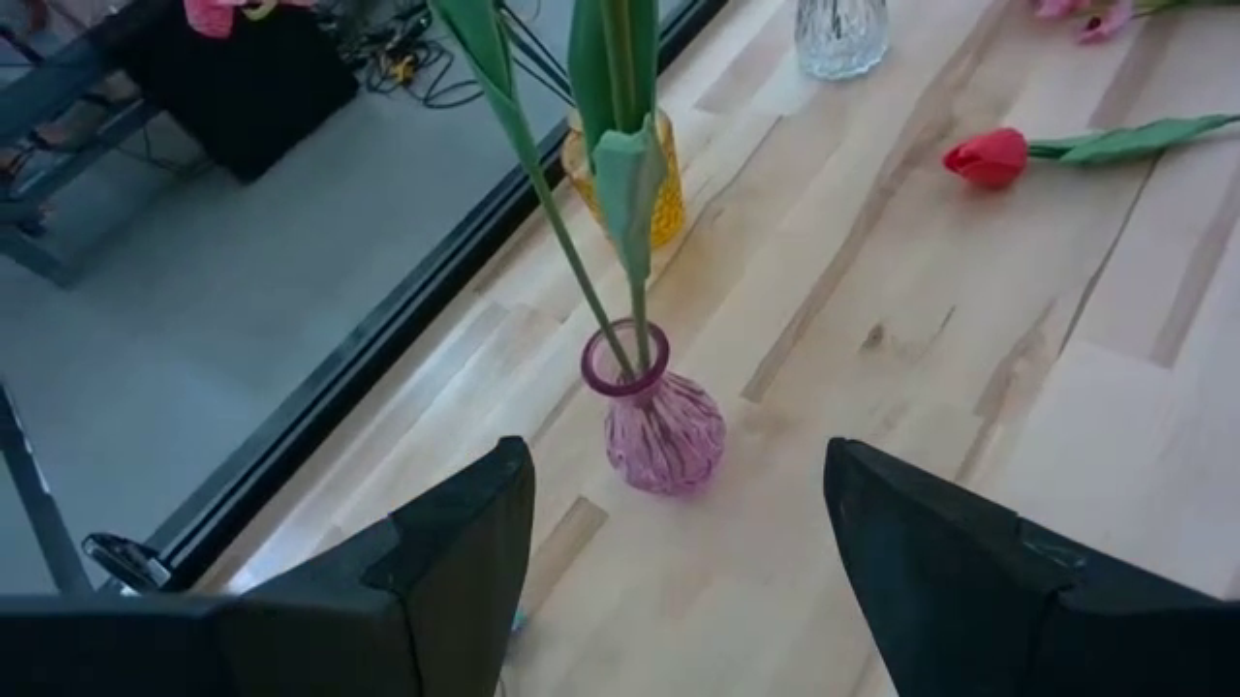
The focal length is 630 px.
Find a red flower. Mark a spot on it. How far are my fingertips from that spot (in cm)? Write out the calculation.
Where the fingertips would meet: pixel (683, 464), depth: about 11.0 cm
Red flower: pixel (989, 157), depth: about 36.3 cm
Ahead = object depth - fingertip depth = 36.3 - 11.0 = 25.3 cm
Right of the fingertips: about 20.2 cm
Down from the fingertips: about -13.4 cm
Distance = sqrt(ahead^2 + right^2 + down^2) = sqrt(25.3^2 + 20.2^2 + (-13.4)^2) = 35.0 cm
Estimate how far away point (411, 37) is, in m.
2.602
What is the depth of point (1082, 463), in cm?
28.7
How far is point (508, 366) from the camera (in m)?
0.416
